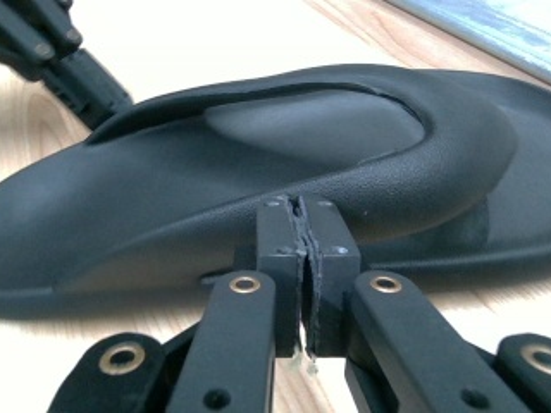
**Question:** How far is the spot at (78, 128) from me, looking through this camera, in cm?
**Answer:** 23.5

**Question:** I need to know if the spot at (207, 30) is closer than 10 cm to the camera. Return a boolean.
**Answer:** False

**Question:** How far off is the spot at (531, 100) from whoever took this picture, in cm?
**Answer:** 17.8

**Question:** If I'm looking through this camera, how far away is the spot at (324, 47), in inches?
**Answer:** 9.4

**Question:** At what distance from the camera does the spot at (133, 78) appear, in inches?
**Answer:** 10.1

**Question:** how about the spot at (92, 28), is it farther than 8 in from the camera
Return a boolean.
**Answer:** True

